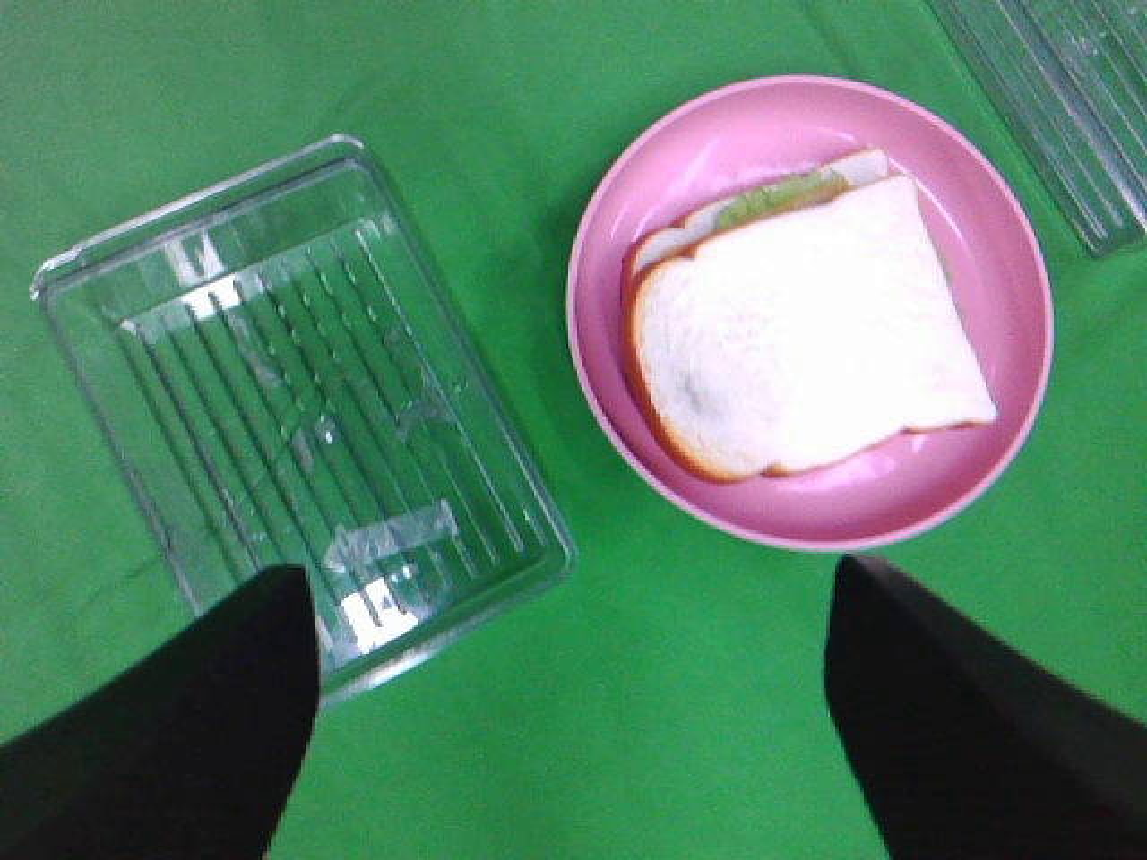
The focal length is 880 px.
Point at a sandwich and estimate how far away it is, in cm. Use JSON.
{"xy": [807, 332], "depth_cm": 35.6}
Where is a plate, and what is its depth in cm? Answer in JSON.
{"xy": [588, 343], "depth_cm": 37.4}
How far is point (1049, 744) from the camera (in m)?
0.074
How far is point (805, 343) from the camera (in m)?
0.355
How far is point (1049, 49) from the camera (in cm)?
43.7
